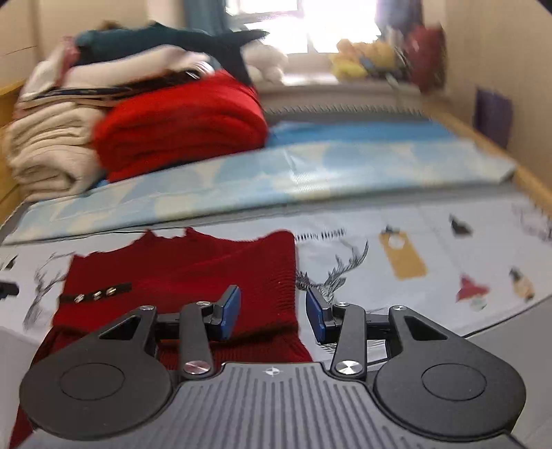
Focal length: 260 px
Query: How far is the surface at [155, 113] from where the picture was taken?
[A] 53.0in
[B] 24.2in
Result: B
Query: Is it the case that the surface at [96, 67] lies farther from the camera than the surface at [184, 374]?
[A] No
[B] Yes
Result: B
Query: In terms of distance from the camera, does the surface at [394, 77] exceed the surface at [107, 104]?
[A] No
[B] Yes
Result: B
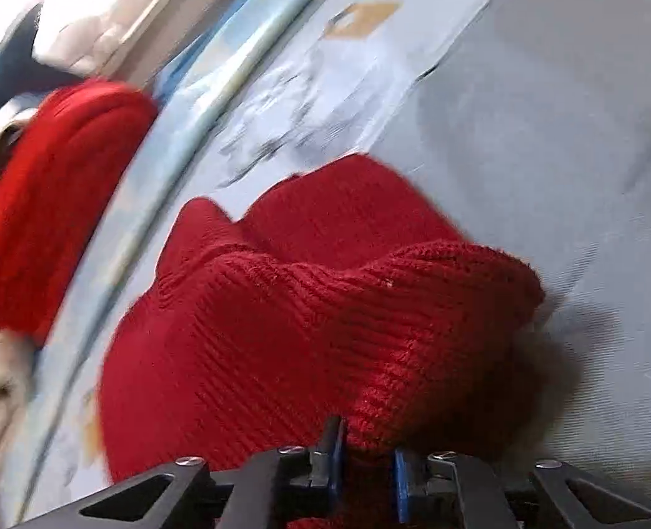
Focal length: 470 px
Query: How far is the surface at [550, 279] from where the picture was taken?
[A] 14.7in
[B] 8.4in
[C] 4.8in
Result: B
Query: Is it the case that the surface at [525, 255] lies farther from the camera than the surface at [511, 124]?
[A] No
[B] Yes
Result: A
Query: In terms of distance from the camera, does the surface at [638, 348] exceed the surface at [497, 390]?
[A] No
[B] Yes
Result: A
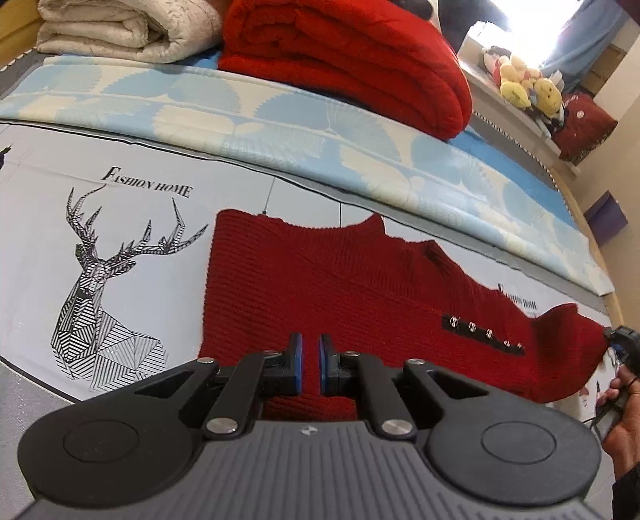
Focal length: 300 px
Query: How far is the surface at [389, 132] from where the picture was taken?
[A] 34.2in
[B] 21.0in
Result: B
Query: Is it the case that the surface at [103, 321] lies farther from the camera than the surface at [369, 419]?
[A] No
[B] Yes
Result: B
Query: In terms of distance from the camera, does the surface at [241, 105] exceed the surface at [434, 258]?
[A] Yes
[B] No
Result: A
